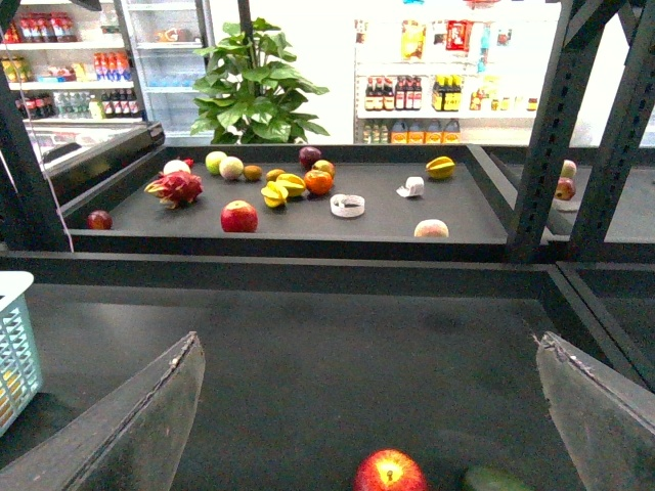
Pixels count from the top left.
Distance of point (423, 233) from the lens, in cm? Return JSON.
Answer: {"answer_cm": 100.3}
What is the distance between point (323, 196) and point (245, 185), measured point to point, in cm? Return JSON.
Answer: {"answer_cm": 30.0}
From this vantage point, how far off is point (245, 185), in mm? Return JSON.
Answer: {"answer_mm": 1425}
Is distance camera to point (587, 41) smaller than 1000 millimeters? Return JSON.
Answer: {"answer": true}
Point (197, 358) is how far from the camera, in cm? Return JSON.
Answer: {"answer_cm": 9.7}
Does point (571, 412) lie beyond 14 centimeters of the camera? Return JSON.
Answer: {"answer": false}
